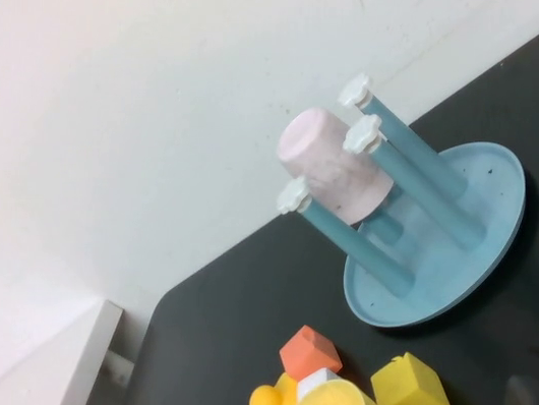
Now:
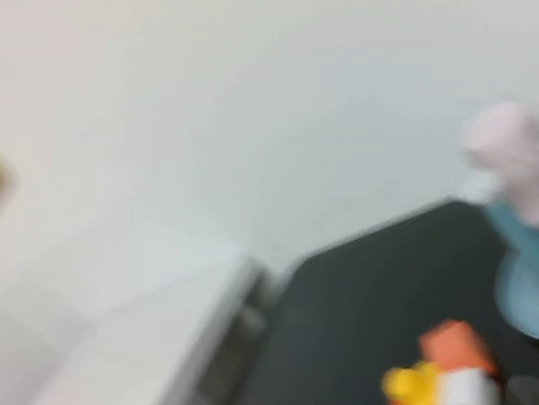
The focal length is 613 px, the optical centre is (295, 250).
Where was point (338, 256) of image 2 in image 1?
[195, 284]
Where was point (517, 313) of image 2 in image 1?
[359, 307]
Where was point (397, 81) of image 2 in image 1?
[212, 102]
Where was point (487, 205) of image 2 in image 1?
[301, 210]
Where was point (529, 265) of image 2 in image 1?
[354, 259]
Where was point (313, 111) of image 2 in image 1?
[137, 143]
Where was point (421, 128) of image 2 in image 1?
[247, 144]
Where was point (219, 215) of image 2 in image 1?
[63, 265]
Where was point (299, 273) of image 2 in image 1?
[159, 308]
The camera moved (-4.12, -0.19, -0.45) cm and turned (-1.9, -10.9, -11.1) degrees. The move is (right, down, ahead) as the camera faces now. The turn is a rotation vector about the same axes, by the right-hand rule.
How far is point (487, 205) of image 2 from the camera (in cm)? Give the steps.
In image 1: (301, 210)
Lens distortion: small
Without the rotation = (301, 210) rotated by (1.9, 10.9, 11.1) degrees = (429, 202)
Parallax in x = 429 - 487 = -58 px
Pixels from centre = 429 - 295 = 134 px
Depth = (focal length × move right - pixels from centre × move ahead) / parallax = (613 × (-4.12) - 134 × (-0.45)) / (-58) = (-2525.56 - (-60.3)) / (-58) = -2465.26 / (-58) = 42.5 cm
